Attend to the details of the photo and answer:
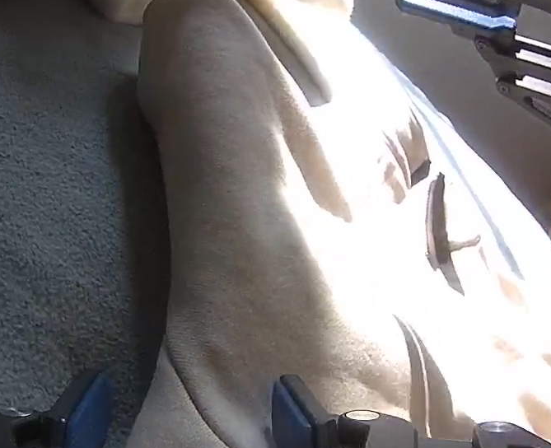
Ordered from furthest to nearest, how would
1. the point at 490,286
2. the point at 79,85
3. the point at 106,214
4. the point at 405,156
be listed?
the point at 490,286
the point at 405,156
the point at 79,85
the point at 106,214

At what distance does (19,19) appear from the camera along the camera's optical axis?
23.5 cm

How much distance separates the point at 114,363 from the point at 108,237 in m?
0.05

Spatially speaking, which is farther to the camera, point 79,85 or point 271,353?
point 79,85

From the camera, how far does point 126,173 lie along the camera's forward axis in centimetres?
22.4

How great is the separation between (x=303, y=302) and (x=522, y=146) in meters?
1.90

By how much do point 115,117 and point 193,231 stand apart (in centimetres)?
8.0

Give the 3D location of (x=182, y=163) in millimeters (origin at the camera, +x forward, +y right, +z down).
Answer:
(207, -31, -21)

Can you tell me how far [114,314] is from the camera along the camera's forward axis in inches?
6.84

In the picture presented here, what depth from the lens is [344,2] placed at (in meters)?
0.50

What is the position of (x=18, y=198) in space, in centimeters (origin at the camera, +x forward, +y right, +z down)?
(17.3, -7.6, -0.8)

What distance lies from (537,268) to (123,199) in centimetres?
77.9

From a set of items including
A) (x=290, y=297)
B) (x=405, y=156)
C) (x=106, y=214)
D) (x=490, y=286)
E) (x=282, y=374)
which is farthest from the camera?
(x=490, y=286)

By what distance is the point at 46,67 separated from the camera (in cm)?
22.8

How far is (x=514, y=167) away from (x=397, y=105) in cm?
165.7

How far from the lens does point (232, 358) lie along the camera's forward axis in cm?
15.6

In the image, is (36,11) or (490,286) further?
(490,286)

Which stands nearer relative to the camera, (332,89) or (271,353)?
(271,353)

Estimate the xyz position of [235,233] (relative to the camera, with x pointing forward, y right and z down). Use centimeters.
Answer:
(18.3, -1.2, 0.3)

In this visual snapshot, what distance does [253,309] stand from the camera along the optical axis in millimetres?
165

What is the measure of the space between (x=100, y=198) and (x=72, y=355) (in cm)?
6.6

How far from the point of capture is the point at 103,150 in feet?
0.73

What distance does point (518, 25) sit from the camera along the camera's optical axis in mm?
275
